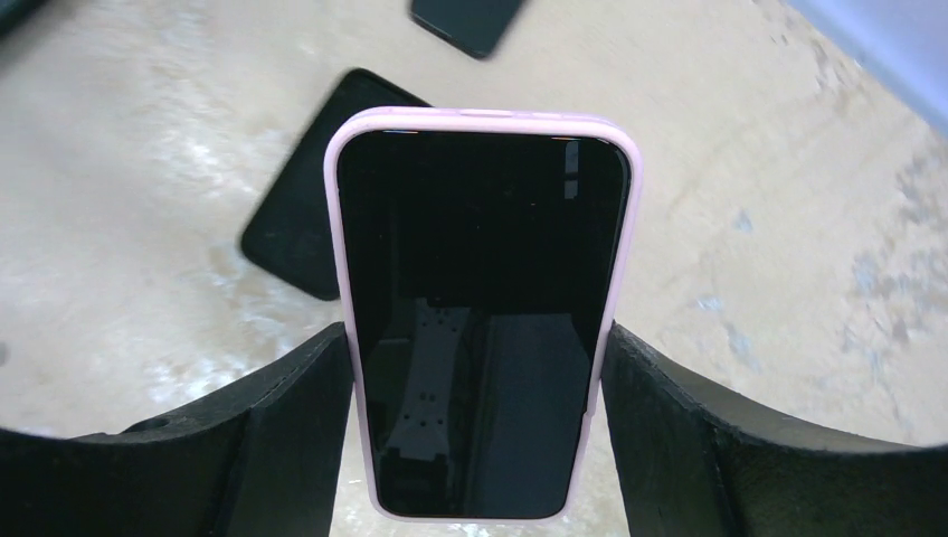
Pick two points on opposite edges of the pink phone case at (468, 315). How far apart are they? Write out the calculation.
Real size ≈ 7.3 cm
Opposite edges: (344, 309), (611, 322)
Size in pixels = √((611 - 344)² + (322 - 309)²) = 267 px
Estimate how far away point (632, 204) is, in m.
0.115
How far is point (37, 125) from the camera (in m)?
0.306
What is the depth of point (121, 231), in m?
0.306
